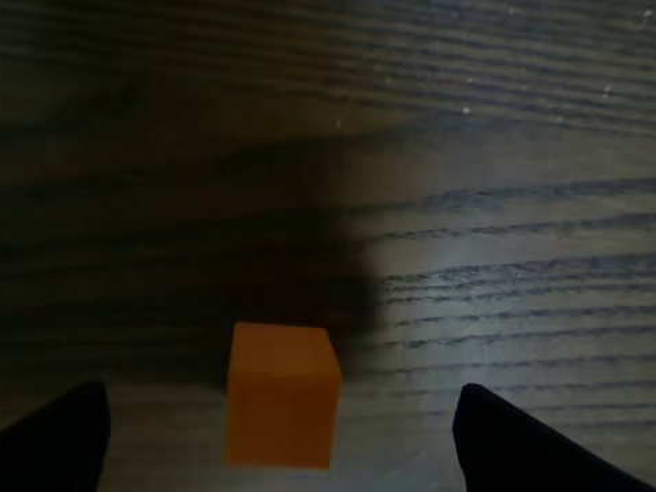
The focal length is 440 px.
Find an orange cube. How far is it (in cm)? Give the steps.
Pixel: (283, 410)
Edge pixels: (229, 393), (337, 398)
Size in the image = √((337 - 229)² + (398 - 393)²) = 108 px
Physical size ≈ 2.4 cm
Distance = focal length × physical size / size in the image = 440 × 2.4 / 108 = 9.8 cm
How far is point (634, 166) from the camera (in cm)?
11.8
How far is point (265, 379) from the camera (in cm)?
9.6
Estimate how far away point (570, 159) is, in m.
0.117
